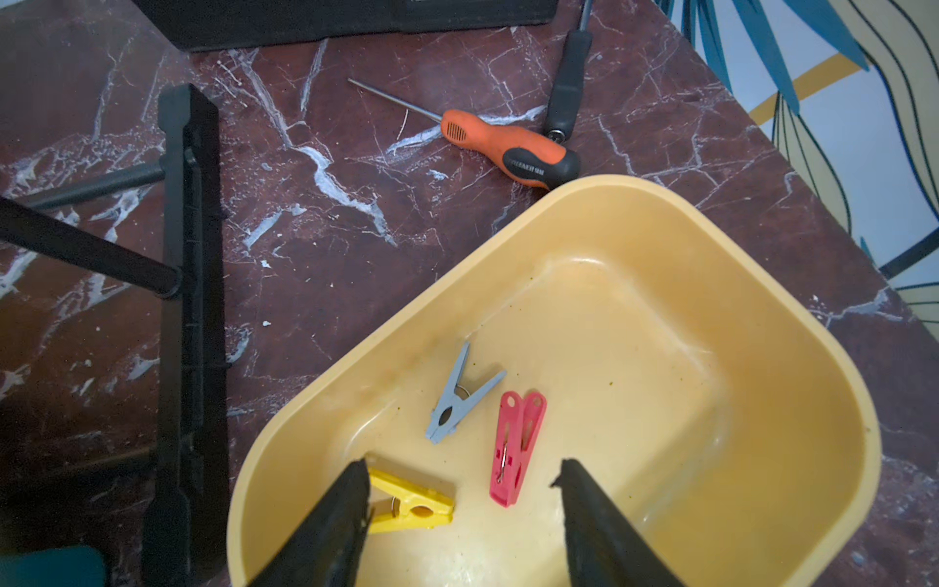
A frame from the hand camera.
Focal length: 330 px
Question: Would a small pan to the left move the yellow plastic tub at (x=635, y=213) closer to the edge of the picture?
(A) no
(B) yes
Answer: (B) yes

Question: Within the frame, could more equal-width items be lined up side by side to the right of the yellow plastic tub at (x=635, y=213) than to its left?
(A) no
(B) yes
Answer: (A) no

